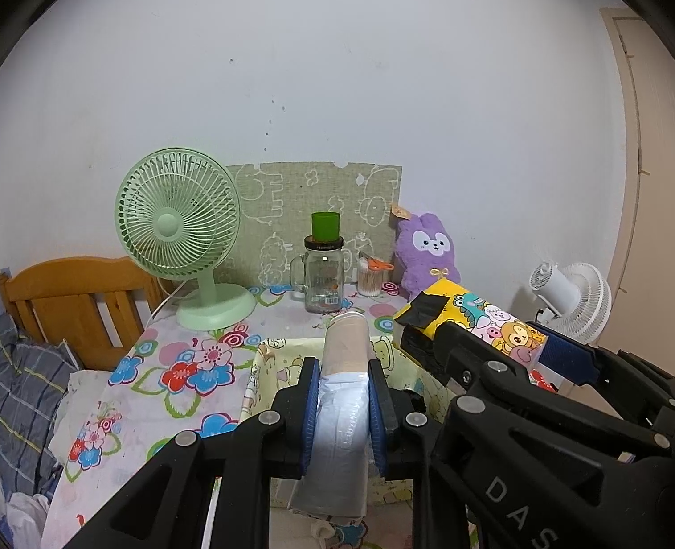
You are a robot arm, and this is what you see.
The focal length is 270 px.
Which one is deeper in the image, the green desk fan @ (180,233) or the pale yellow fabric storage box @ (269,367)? the green desk fan
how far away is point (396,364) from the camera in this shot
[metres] approx. 0.296 m
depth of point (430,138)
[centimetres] approx. 56.0 cm
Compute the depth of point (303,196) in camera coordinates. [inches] approx. 22.9 in
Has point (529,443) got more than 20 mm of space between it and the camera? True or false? true
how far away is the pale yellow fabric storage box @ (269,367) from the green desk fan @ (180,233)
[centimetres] approx. 23.6 cm
